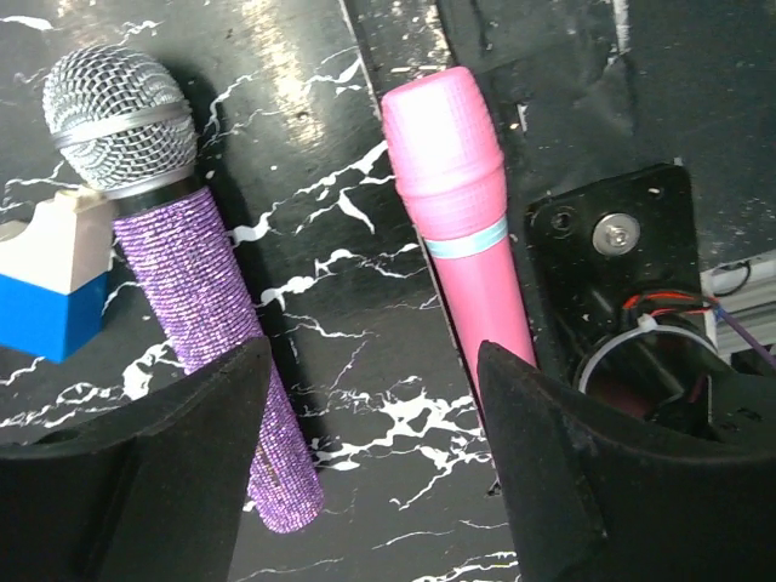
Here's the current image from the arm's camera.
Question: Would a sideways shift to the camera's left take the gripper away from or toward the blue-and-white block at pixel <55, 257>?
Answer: Toward

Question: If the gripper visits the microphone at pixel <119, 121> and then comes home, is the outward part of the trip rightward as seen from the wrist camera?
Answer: No

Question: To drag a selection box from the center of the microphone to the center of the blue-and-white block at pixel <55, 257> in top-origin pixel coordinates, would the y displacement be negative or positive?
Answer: Positive

